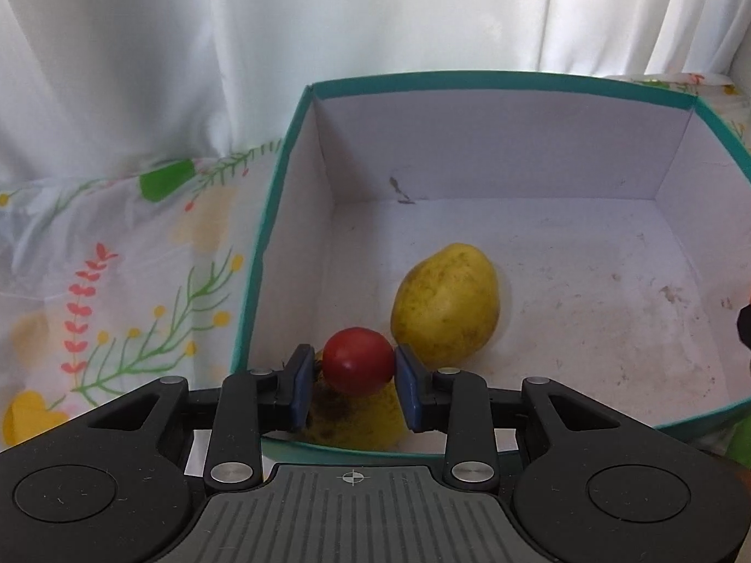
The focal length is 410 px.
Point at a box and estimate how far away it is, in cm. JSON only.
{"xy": [628, 223], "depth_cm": 27.1}
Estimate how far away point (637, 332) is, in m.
0.22
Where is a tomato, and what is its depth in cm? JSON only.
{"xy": [357, 356], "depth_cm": 13.7}
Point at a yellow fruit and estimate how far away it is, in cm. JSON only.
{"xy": [446, 307], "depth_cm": 19.3}
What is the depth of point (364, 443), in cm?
16.8
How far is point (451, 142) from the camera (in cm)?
26.6
